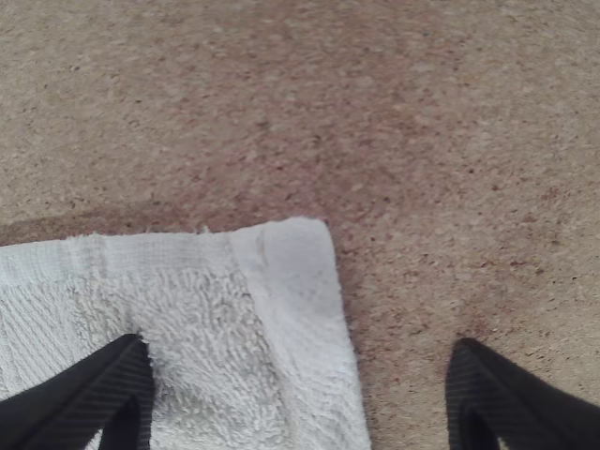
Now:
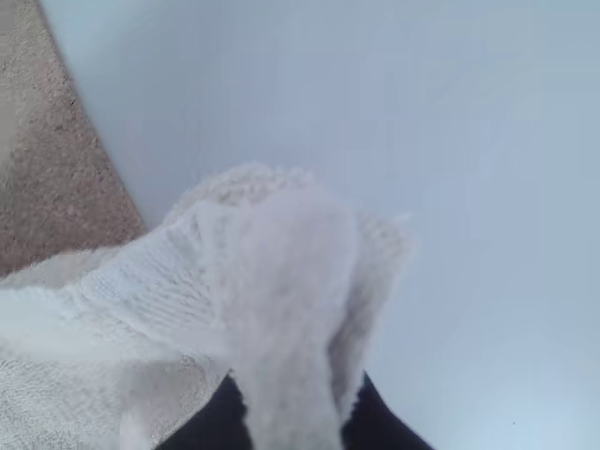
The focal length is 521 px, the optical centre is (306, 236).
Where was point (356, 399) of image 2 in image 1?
on the gripper
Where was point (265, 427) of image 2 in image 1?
on the gripper
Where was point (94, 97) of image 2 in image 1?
out of view
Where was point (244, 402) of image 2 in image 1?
on the gripper
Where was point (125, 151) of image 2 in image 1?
out of view
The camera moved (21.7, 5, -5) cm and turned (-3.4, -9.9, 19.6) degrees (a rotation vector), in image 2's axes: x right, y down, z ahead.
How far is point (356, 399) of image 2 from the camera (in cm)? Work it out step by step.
Same point in image 1: it moves with the camera, so can't triangulate
Depth ≈ 6.6 cm
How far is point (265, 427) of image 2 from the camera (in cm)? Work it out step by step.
Same point in image 1: it moves with the camera, so can't triangulate
Depth ≈ 6.0 cm
